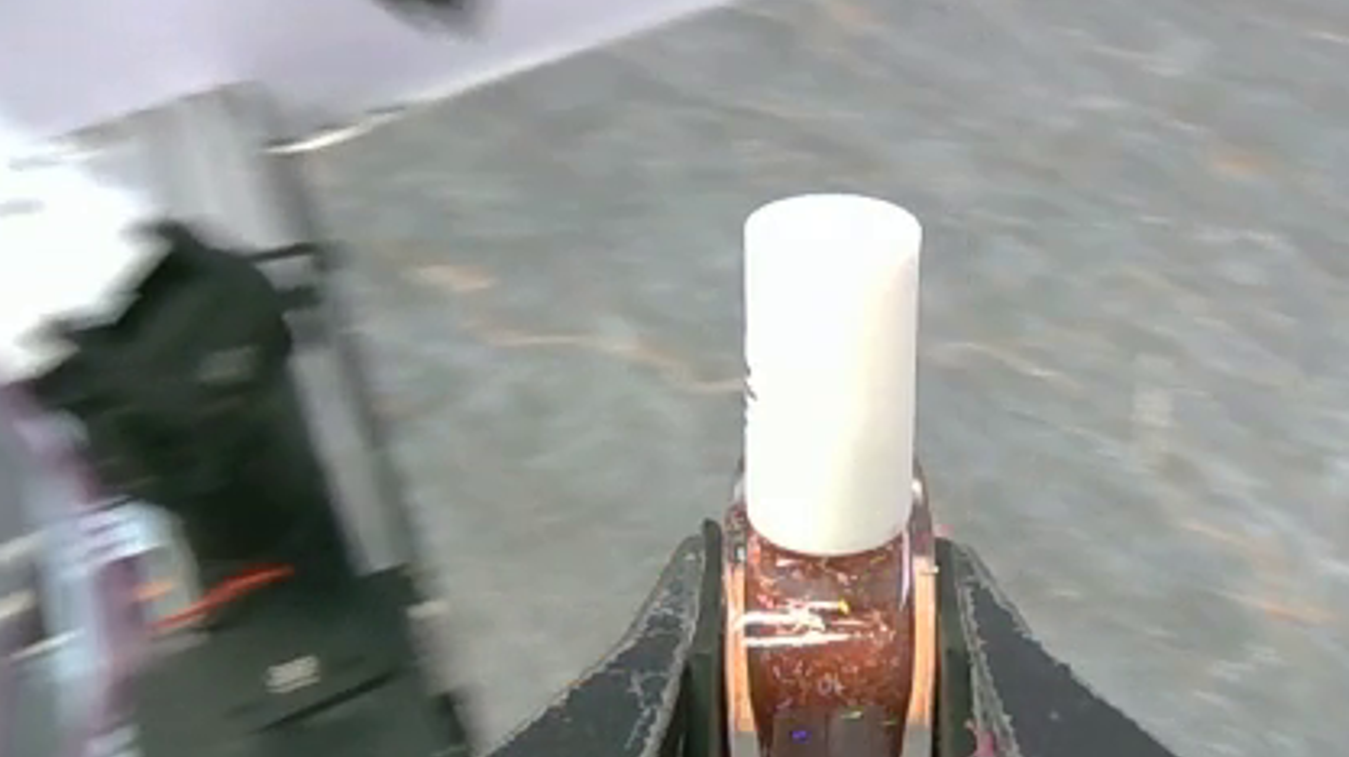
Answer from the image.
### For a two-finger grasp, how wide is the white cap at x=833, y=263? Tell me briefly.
It's about 1.5 cm across.

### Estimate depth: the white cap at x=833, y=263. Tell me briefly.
Depth: 10.5 cm.

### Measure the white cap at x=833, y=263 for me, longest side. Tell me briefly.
Roughly 3.3 cm at its longest.

